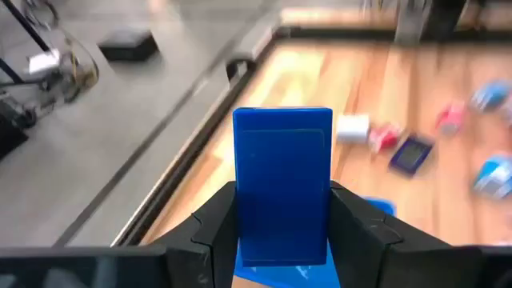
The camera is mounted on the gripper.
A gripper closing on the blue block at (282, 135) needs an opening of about 0.033 m.
